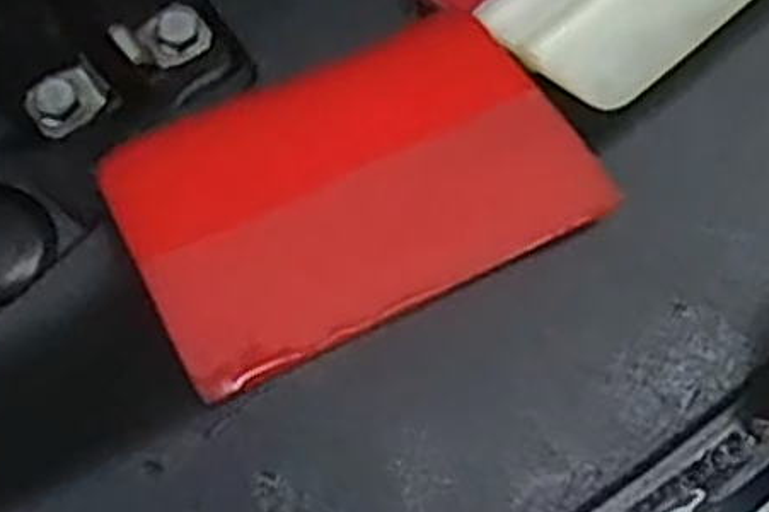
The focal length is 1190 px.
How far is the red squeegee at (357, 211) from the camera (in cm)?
27.9
